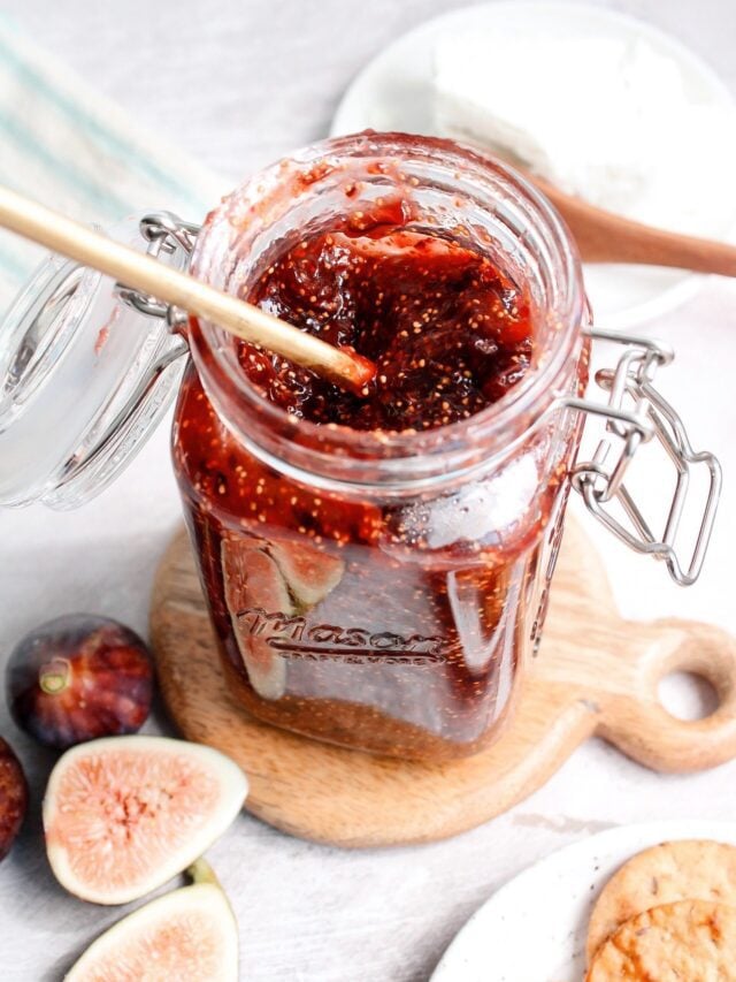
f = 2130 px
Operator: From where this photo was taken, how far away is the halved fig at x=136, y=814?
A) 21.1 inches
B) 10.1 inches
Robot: A) 21.1 inches
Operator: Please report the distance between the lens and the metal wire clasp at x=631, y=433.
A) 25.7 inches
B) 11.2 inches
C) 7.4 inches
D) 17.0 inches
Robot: D) 17.0 inches
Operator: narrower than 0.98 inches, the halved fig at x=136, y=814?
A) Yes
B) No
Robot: B) No
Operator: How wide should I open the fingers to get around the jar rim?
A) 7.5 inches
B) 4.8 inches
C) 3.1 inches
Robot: C) 3.1 inches
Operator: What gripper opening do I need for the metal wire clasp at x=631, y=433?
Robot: 1.1 inches
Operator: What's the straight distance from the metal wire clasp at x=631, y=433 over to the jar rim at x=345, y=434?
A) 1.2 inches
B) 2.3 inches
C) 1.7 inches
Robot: B) 2.3 inches
